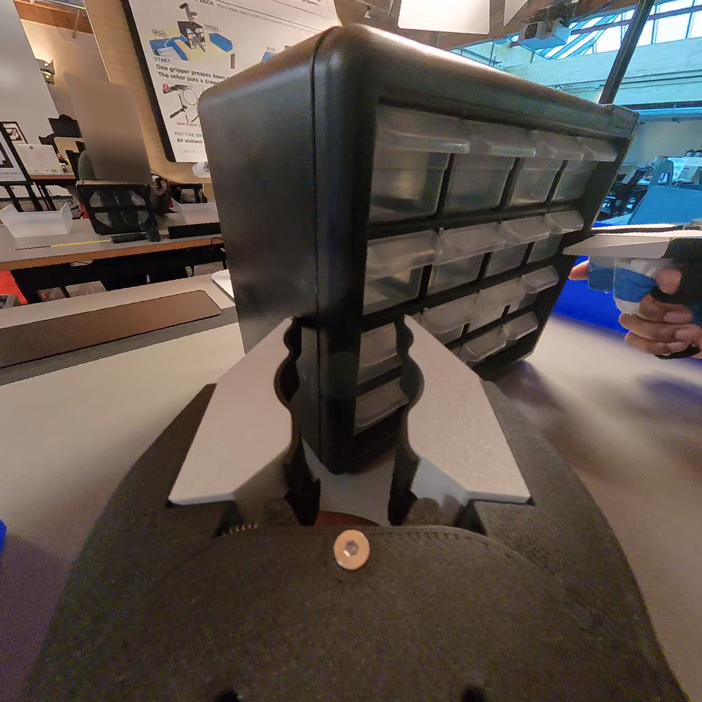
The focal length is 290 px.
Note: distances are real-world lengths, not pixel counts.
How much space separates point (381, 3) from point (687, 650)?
265.92 inches

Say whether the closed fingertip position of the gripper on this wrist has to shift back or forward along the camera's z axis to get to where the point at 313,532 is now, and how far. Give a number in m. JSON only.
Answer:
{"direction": "back", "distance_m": 0.099}

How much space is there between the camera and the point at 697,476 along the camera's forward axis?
21.4cm

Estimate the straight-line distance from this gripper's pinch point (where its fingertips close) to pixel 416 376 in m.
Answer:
0.063

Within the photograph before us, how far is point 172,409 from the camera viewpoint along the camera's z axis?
248 mm

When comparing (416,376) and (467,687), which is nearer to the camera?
(467,687)

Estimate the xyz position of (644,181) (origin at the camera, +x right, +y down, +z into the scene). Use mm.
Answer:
(4054, -2339, 4064)

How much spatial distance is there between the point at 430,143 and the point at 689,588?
0.848 feet

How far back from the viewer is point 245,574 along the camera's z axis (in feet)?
0.156

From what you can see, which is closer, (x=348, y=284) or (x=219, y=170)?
(x=348, y=284)

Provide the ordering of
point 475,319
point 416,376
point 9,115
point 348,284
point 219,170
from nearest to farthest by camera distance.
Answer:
point 416,376
point 348,284
point 219,170
point 475,319
point 9,115

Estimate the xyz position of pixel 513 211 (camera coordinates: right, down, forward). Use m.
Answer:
(0.104, -0.089, 0.188)

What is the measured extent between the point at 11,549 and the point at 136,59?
477 millimetres

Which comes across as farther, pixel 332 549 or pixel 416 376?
pixel 416 376

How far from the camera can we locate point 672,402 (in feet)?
0.916

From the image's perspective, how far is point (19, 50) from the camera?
13.972 ft

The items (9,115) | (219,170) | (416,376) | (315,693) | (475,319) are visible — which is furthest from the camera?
(9,115)

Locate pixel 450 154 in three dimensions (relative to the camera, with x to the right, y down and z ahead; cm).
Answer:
(4.5, -8.9, 13.3)

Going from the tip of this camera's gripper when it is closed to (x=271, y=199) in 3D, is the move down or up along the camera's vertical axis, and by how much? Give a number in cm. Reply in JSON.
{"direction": "up", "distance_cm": 5.6}

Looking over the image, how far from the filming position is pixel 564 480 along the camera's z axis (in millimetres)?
65

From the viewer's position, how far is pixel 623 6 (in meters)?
3.982

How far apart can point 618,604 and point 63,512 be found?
0.841ft

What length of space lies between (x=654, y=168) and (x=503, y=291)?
5990 mm

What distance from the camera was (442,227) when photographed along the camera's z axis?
0.154 m

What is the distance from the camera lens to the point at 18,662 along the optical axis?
0.125 m

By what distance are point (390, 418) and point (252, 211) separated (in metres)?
0.158

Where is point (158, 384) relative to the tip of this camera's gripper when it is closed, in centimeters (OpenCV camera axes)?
(-17.9, 4.7, 12.1)
